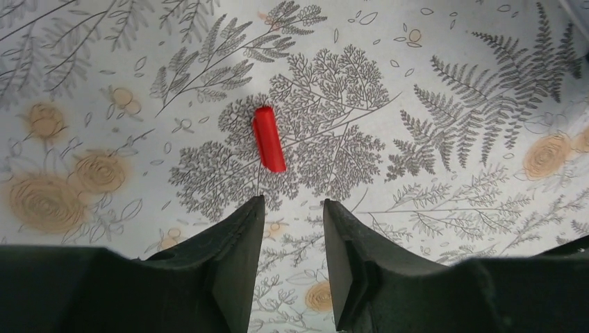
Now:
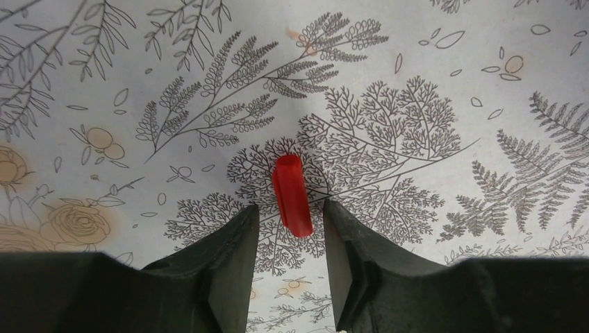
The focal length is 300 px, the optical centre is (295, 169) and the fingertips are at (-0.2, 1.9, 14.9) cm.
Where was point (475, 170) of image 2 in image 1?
[403, 117]
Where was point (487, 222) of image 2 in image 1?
[420, 162]
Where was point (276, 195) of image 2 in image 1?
[257, 142]
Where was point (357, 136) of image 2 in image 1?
[313, 91]
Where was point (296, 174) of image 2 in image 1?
[271, 124]
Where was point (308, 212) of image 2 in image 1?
[282, 157]
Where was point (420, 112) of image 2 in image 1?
[356, 72]
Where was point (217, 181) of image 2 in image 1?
[210, 131]
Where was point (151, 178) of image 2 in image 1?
[159, 130]
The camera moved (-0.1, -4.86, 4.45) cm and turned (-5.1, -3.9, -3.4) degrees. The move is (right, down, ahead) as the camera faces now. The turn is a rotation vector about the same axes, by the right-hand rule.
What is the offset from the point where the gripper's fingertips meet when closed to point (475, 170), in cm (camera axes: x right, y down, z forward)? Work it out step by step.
In image 1: (403, 117)
Lens distortion: small
Without the rotation = (403, 117) rotated by (5.1, 3.9, 3.4) degrees = (433, 95)
Shift in y = 95 − 170 = -75 px
Pixels from centre = 95 − 169 = -74 px
Depth = (focal length × move down − pixels from centre × move ahead) / shift = (300 × (-4.86) − (-74) × 4.45) / (-75) = (-1458 − (-329.3)) / (-75) = -1128.7 / (-75) = 15.0 cm
Right of the camera = (x − centre x) × depth / focal length = (475 − 295) × 15.0 / 300 = 9.0 cm
Down from the camera = (y − centre y) × depth / focal length = (170 − 169) × 15.0 / 300 = 0.1 cm
From the fingertips = (right, down, depth) − fingertips = (9.0, 0.1, 15.0) − (-0.2, 1.9, 14.9) = (9.2, -1.8, 0.1) cm
Between the fingers? no
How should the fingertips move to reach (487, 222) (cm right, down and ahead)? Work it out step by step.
In image 1: (420, 162)
Lens distortion: small
Without the rotation = (420, 162) rotated by (5.1, 3.9, 3.4) degrees = (446, 143)
Shift in y = 143 − 222 = -79 px
Pixels from centre = 143 − 169 = -26 px
Depth = (focal length × move down − pixels from centre × move ahead) / shift = (300 × (-4.86) − (-26) × 4.45) / (-79) = (-1458 − (-115.7)) / (-79) = -1342.3 / (-79) = 17.0 cm
Right of the camera = (x − centre x) × depth / focal length = (487 − 295) × 17.0 / 300 = 10.9 cm
Down from the camera = (y − centre y) × depth / focal length = (222 − 169) × 17.0 / 300 = 3.0 cm
From the fingertips = (right, down, depth) − fingertips = (10.9, 3.0, 17.0) − (-0.2, 1.9, 14.9) = (11.1, 1.1, 2.1) cm
Between the fingers? no
